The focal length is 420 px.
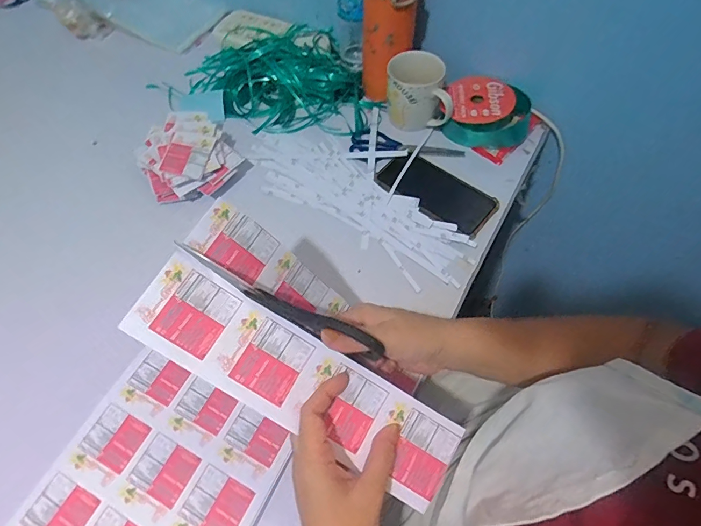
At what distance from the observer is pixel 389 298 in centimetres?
52.7

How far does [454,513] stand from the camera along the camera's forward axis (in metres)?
0.320

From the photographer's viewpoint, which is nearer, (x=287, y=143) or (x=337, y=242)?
(x=337, y=242)

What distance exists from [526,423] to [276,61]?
65.1 centimetres

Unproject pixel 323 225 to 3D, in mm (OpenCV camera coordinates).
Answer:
(-38, -53, 580)

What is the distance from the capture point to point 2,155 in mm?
683

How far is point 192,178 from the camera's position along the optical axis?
0.581 metres

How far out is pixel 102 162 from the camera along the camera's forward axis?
2.168 feet

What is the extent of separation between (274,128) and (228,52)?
0.650ft

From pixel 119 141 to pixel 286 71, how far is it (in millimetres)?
298

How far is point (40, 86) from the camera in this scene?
79.1 centimetres

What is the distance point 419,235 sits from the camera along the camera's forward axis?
22.00 inches

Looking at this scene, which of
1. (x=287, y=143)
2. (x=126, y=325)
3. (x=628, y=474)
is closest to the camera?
(x=628, y=474)

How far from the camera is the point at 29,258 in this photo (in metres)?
0.567

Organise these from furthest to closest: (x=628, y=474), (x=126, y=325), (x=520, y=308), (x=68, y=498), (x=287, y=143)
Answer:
(x=520, y=308), (x=287, y=143), (x=68, y=498), (x=126, y=325), (x=628, y=474)

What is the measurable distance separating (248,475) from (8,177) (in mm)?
607

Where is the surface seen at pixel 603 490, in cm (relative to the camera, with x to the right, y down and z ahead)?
(13.9, 12.5, 22.8)

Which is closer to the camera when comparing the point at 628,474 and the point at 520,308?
the point at 628,474

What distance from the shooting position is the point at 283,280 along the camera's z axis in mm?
392

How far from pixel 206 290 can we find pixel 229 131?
1.374 ft

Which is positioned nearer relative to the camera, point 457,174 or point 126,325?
point 126,325

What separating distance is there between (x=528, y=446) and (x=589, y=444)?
0.042 m

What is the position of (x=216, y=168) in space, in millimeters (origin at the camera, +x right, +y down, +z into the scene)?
(-193, -136, 597)
